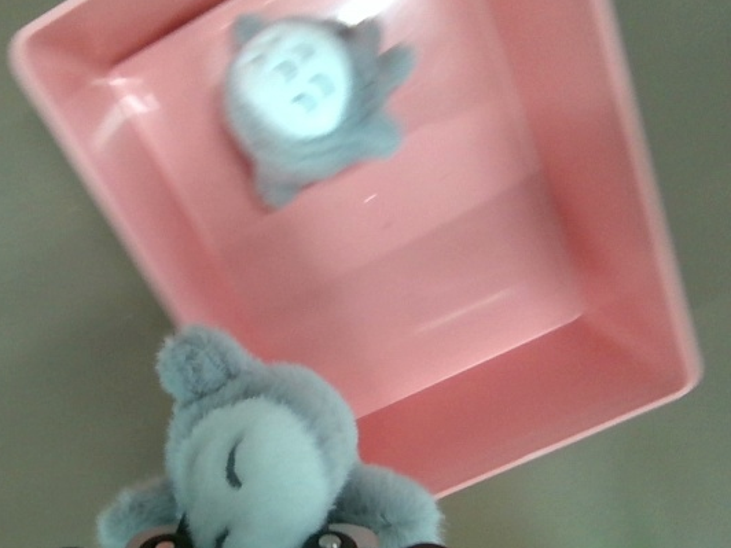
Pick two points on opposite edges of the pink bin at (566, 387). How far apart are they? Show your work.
Physical span: about 25.2 cm
Edge pixels: (142, 269), (643, 144)
Span in the image = sqrt((643 - 142)^2 + (269 - 144)^2) = 516 px
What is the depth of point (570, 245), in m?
0.36
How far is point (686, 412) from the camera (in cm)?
42.2
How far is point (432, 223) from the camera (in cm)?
36.0
